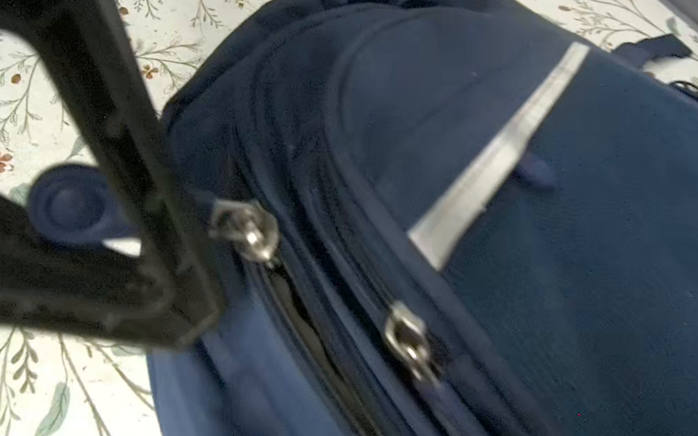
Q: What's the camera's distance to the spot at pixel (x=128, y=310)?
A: ~0.085 metres.
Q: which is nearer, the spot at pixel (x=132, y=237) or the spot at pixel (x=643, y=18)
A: The spot at pixel (x=132, y=237).
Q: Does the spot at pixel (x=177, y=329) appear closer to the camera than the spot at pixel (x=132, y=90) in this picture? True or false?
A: False.
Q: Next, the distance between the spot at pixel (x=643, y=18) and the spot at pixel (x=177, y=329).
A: ~0.478 metres.
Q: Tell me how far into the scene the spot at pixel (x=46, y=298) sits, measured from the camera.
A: ~0.074 metres.
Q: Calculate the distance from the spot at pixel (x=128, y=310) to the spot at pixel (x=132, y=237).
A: ~0.014 metres.
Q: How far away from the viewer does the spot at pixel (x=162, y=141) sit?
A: ~0.071 metres.
